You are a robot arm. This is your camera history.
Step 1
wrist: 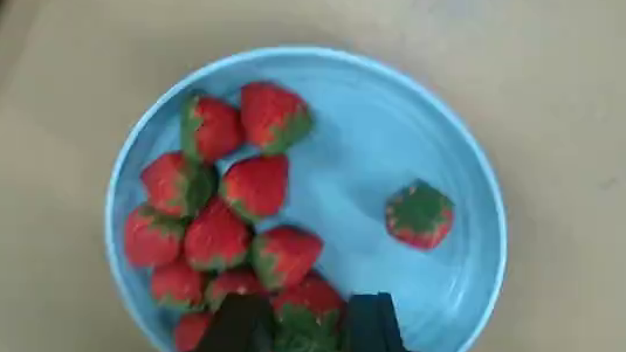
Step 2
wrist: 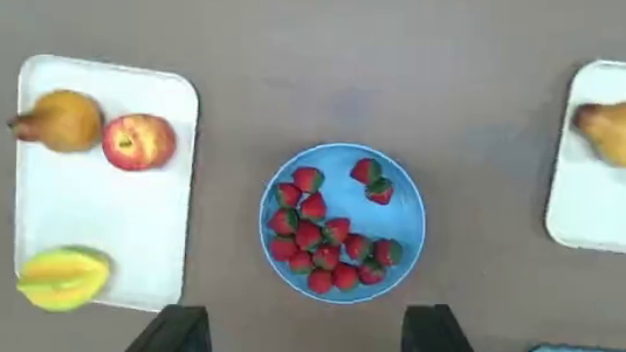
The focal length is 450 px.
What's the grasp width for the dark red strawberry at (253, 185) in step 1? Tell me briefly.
Something like 3.1 cm.
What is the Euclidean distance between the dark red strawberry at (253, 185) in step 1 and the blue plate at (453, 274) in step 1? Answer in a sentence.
The distance is about 11.5 cm.
